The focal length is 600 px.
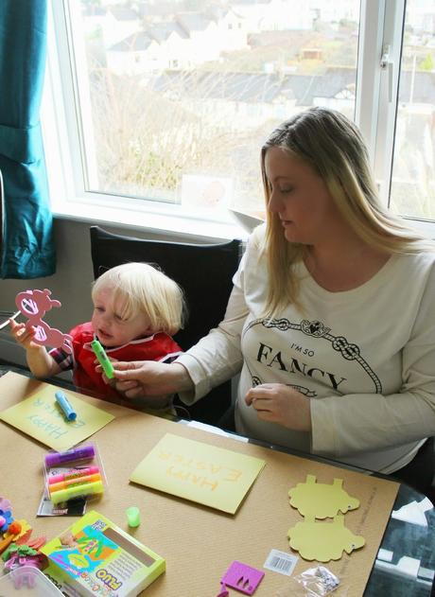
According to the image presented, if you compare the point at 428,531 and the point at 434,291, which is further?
the point at 434,291

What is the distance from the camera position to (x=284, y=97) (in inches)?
80.5

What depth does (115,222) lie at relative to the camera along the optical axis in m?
2.28

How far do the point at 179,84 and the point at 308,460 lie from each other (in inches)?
63.2

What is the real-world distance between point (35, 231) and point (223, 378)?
117 centimetres

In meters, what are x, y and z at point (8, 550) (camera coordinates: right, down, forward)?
(-0.31, 0.38, 0.90)

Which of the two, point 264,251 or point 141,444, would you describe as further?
point 264,251

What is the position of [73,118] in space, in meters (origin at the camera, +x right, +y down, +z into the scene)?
(-0.59, -0.74, 2.47)

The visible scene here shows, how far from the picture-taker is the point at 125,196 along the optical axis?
2504 mm

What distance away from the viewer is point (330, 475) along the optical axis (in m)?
1.03

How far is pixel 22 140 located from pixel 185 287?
94cm

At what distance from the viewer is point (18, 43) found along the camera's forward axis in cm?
206

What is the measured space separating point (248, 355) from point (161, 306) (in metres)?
0.26

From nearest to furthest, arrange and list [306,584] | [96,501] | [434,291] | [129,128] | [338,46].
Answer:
[306,584] < [96,501] < [434,291] < [338,46] < [129,128]

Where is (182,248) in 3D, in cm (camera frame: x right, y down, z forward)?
(-10, -14, 166)

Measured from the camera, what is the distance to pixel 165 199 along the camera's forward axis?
7.95 feet

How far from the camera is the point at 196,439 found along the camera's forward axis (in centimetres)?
114

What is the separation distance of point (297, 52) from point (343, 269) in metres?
1.00

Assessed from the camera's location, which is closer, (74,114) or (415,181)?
(415,181)

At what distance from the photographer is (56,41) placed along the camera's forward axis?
7.82ft

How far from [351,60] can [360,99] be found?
13 centimetres

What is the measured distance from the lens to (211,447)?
3.65ft

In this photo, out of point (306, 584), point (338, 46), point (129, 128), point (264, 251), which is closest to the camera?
point (306, 584)
